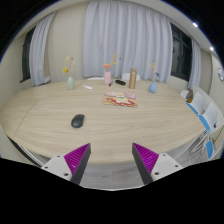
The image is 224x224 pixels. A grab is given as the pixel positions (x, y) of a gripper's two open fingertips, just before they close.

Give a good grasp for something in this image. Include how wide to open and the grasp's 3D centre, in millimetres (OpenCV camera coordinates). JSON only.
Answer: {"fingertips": [[70, 122], [84, 126]], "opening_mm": 88, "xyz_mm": [-184, 67, 429]}

